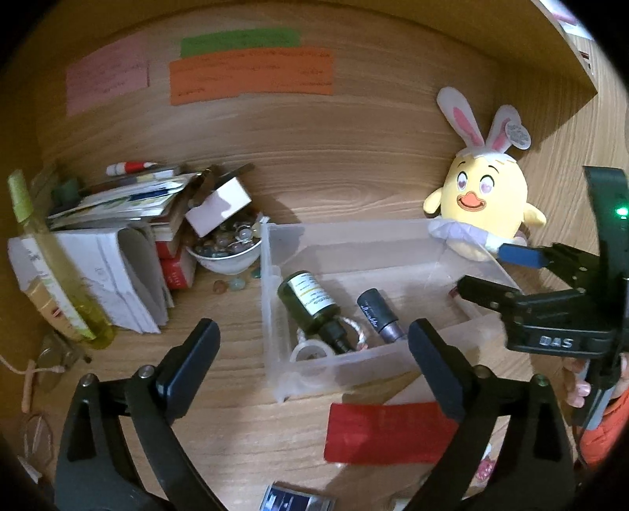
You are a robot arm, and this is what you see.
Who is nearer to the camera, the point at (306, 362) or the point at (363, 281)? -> point at (306, 362)
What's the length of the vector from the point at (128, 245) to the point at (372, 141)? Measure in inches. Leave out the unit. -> 13
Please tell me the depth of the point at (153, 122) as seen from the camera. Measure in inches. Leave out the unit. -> 9
